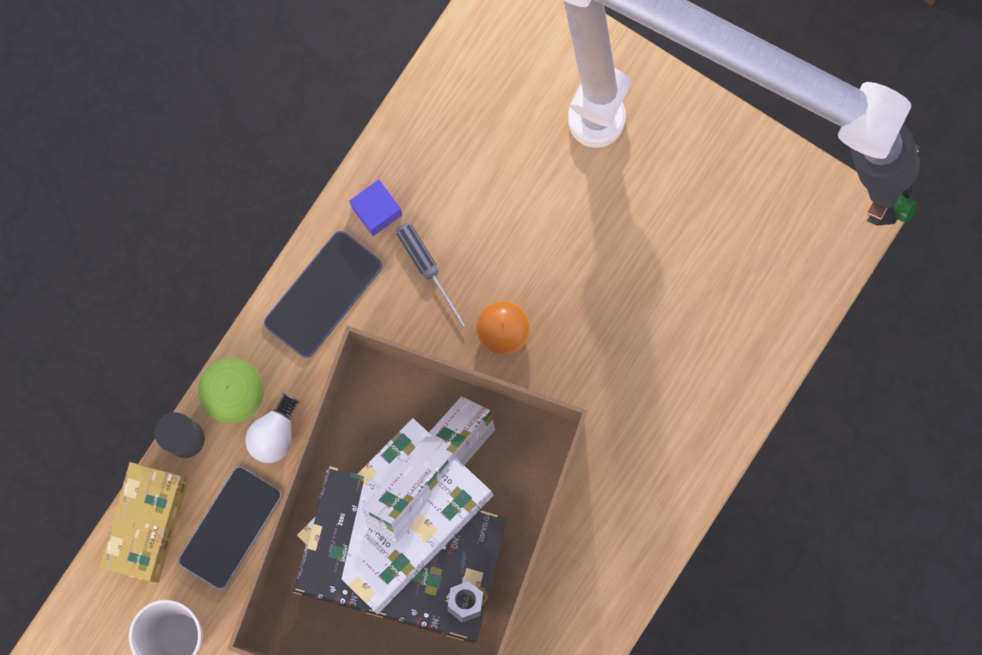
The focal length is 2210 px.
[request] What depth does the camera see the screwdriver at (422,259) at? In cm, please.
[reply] 270
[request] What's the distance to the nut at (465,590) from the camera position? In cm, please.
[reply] 258
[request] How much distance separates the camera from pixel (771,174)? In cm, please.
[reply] 274
